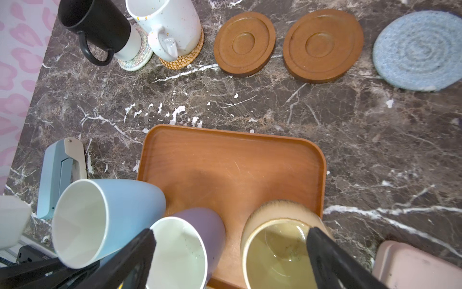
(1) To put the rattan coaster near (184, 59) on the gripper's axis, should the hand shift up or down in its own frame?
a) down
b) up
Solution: b
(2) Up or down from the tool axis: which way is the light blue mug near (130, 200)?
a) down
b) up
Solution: a
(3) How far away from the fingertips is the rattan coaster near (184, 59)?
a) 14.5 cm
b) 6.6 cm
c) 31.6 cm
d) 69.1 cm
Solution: c
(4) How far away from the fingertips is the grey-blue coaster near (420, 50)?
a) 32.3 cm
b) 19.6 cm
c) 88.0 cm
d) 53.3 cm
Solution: a
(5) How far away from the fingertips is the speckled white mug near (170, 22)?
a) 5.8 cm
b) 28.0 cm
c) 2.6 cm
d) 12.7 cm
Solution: b
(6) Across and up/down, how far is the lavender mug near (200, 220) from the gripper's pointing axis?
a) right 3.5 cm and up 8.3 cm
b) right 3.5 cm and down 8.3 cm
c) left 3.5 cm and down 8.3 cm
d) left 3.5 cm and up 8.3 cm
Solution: c
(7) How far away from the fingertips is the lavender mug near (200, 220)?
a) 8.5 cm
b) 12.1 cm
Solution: b
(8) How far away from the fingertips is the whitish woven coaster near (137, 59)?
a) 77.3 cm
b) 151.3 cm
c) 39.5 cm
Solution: c
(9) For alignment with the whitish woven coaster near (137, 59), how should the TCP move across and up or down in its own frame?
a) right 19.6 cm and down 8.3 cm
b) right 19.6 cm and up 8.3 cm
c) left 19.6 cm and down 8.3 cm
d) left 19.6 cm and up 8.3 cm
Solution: d
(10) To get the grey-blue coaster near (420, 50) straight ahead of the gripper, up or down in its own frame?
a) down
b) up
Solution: b
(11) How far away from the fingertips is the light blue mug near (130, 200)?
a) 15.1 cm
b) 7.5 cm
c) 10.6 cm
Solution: a
